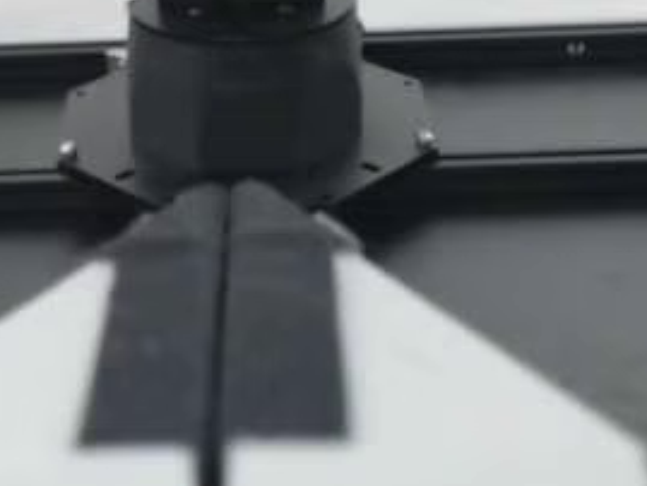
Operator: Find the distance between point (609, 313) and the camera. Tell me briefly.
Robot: The z-distance from the camera to point (609, 313) is 28.4 in.
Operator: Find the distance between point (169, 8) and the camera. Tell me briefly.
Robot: The z-distance from the camera to point (169, 8) is 30.0 in.
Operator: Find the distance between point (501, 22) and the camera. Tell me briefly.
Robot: The z-distance from the camera to point (501, 22) is 39.8 in.
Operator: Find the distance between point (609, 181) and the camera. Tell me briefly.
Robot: The z-distance from the camera to point (609, 181) is 32.8 in.
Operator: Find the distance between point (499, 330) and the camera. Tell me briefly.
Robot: The z-distance from the camera to point (499, 330) is 27.7 in.
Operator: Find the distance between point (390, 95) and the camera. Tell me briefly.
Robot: The z-distance from the camera to point (390, 95) is 34.1 in.
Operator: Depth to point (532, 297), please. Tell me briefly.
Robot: The camera is separated from point (532, 297) by 28.9 in.
